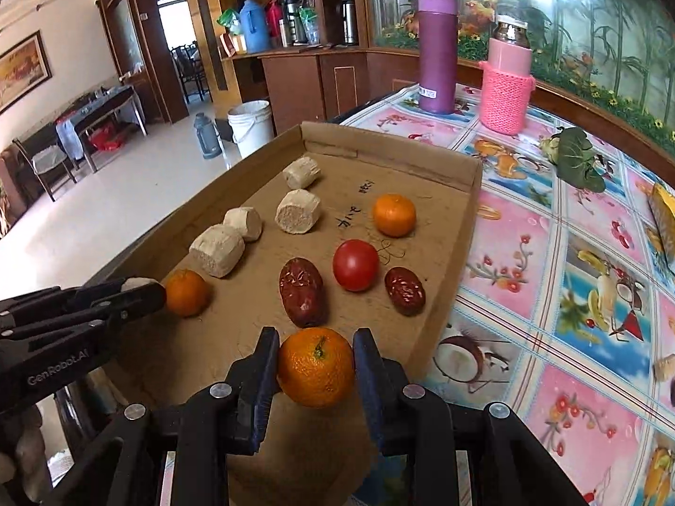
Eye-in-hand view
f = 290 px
A scanner reads this picture one horizontal line at a time, beginning with the bottom line. Which of the purple flask at (434, 41) or the dark red date at (405, 288) does it reach first? Answer: the dark red date
With fake shallow focus locked on the nearest part of the scene, which of the purple flask at (434, 41) or the dark red date at (405, 288) would look crisper? Answer: the dark red date
Turn the image a quarter turn anticlockwise: which of the dark red date at (405, 288) or the purple flask at (434, 41) is then nearer the right-hand edge? Answer: the dark red date
